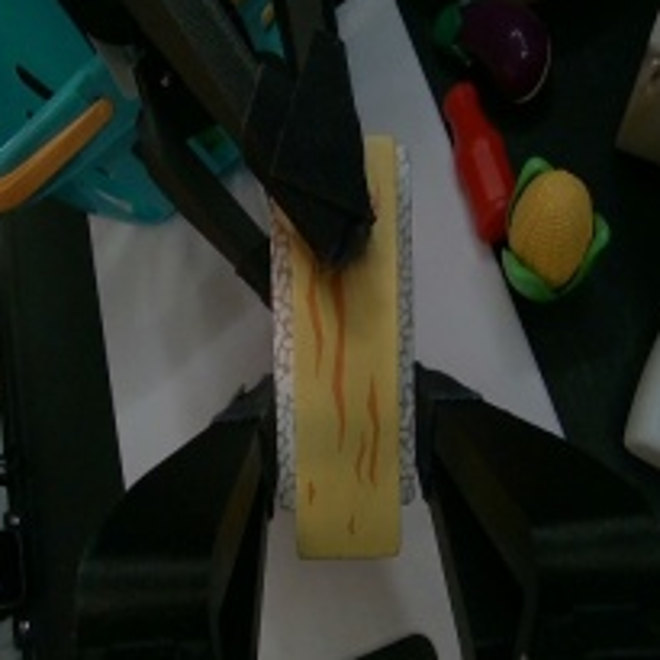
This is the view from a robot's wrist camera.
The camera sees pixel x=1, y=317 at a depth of 41.8 centimetres.
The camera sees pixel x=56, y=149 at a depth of 26.6 centimetres.
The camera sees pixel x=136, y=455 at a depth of 35.1 centimetres.
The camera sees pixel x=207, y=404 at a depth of 34.2 centimetres.
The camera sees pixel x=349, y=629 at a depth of 28.2 centimetres.
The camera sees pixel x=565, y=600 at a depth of 7.2 centimetres.
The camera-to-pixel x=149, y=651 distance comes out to 7.0 centimetres.
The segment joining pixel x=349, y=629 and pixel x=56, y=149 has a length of 25.4 centimetres.
